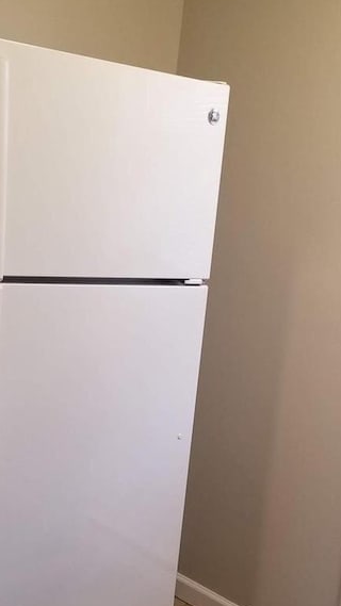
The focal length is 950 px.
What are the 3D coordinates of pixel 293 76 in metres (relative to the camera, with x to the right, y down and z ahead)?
(0.38, -0.69, 2.97)

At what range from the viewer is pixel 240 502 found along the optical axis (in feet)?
10.3

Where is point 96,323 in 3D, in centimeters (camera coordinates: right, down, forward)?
(-17, 5, 223)

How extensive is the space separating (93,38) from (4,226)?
1.30 metres

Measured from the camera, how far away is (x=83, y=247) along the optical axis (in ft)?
7.09

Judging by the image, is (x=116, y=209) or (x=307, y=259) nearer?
(x=116, y=209)

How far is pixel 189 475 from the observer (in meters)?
3.36

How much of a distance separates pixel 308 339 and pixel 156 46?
115 cm

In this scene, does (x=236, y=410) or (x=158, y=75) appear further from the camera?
(x=236, y=410)

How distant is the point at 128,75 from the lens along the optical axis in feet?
7.15

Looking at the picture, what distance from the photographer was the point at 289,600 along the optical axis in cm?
298

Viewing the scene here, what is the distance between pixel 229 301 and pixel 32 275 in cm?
120

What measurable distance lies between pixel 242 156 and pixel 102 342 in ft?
3.69

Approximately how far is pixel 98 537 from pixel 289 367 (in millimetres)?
931

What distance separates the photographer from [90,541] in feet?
7.58

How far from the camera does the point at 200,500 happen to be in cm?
328

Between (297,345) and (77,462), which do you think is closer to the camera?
(77,462)

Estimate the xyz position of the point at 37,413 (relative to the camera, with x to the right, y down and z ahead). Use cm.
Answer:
(-30, 25, 215)

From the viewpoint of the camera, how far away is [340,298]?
2.82m

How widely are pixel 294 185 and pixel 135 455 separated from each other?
3.47 ft

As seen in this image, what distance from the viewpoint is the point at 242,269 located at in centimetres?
313
